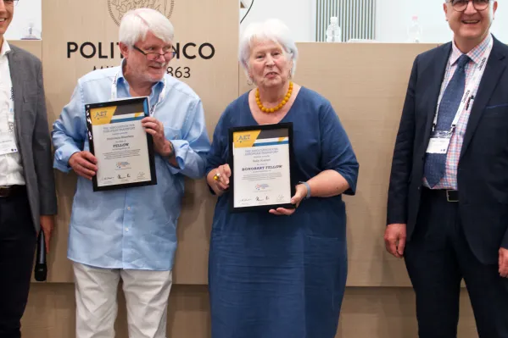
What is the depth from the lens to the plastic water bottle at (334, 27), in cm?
349.4
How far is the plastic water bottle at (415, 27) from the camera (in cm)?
370.5
